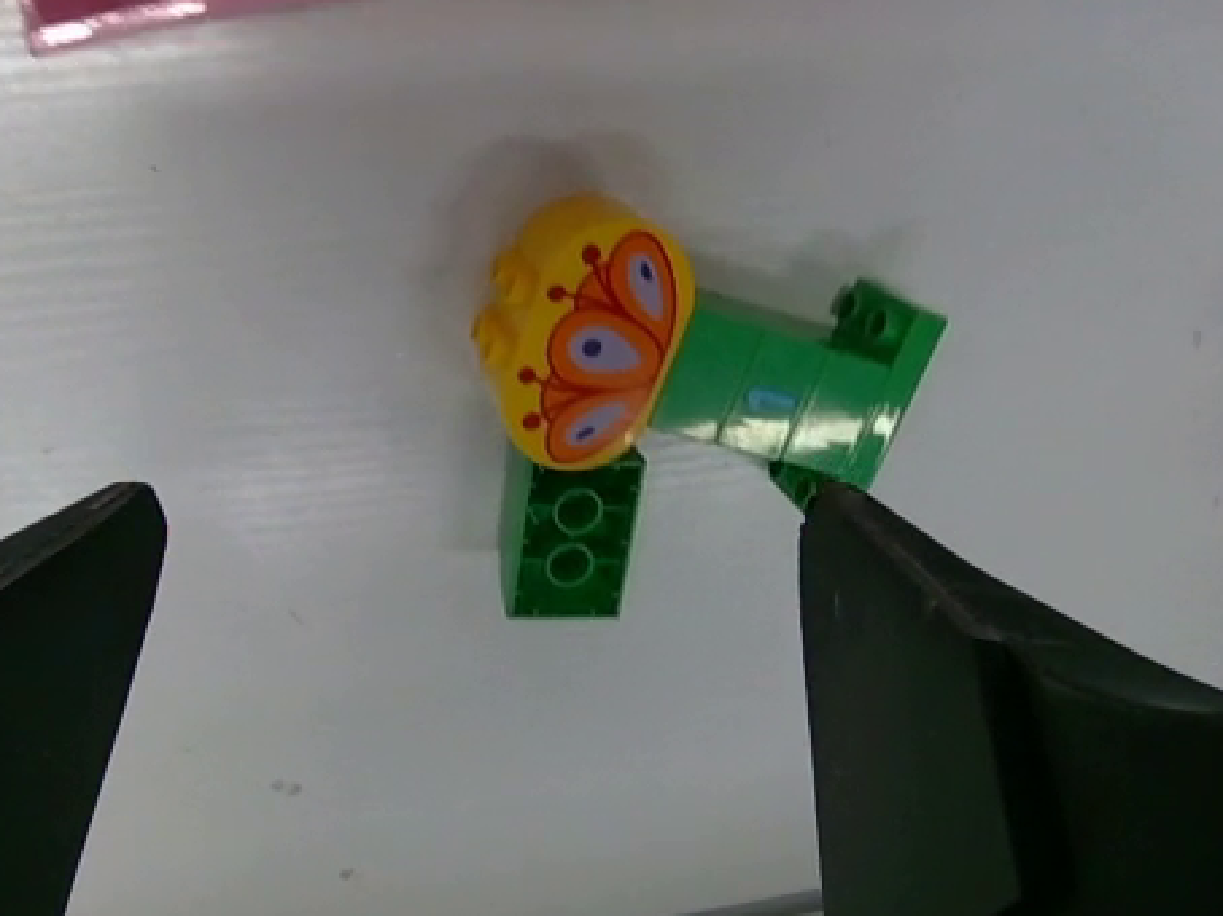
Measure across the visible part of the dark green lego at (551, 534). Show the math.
Real span ≈ 3.4 cm
Edges: (502, 534), (631, 534)
Span in pixels = 631 − 502 = 129 px
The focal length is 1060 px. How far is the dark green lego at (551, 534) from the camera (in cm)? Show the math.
Distance from the camera = focal length × real span ÷ span in pixels = 1060 × 3.4 ÷ 129 = 27.9 cm
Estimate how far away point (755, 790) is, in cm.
35.1
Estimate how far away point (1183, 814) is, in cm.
5.7
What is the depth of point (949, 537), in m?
0.327
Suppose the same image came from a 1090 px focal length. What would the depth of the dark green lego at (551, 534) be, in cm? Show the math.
Distance from the camera = focal length × real span ÷ span in pixels = 1090 × 3.4 ÷ 129 = 28.7 cm
